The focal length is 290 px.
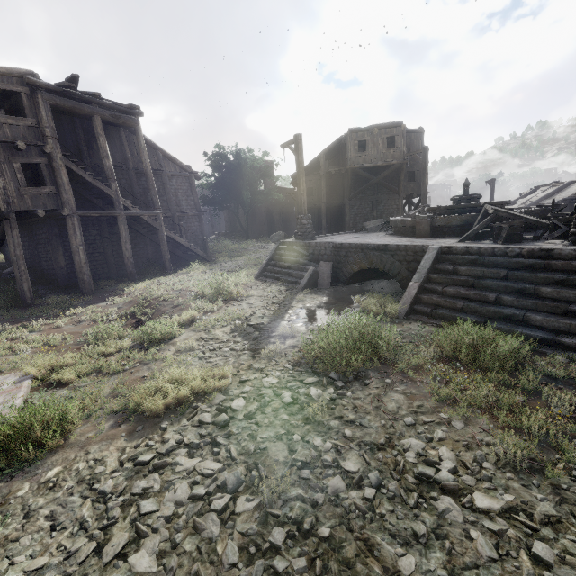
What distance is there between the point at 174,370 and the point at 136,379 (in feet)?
2.87

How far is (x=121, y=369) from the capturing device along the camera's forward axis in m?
5.80

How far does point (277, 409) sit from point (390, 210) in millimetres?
26792

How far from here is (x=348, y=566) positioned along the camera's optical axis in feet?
7.38

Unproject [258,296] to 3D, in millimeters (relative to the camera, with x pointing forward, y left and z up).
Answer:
(10555, 1072, -313)

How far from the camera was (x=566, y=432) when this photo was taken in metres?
3.33

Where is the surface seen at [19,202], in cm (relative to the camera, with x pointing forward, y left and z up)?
(1222, 1140, 365)

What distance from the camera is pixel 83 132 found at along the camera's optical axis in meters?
15.9

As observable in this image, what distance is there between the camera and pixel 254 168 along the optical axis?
3381cm

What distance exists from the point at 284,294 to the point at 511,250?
661 cm

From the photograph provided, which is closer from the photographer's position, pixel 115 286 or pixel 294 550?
pixel 294 550

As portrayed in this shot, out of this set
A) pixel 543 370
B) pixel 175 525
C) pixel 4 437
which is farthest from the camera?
pixel 543 370

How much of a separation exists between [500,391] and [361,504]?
260 centimetres

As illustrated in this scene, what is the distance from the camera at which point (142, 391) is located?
15.3ft

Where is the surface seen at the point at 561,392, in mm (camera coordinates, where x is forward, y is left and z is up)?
(3996, -3790, -1455)

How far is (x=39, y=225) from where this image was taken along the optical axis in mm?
15414

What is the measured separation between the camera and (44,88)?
41.5 feet

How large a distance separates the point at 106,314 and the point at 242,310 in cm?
682

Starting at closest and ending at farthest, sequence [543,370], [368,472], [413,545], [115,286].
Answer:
[413,545] < [368,472] < [543,370] < [115,286]

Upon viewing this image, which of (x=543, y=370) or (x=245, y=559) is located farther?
(x=543, y=370)

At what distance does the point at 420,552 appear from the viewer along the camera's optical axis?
2299 millimetres

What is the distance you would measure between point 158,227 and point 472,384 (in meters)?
17.8
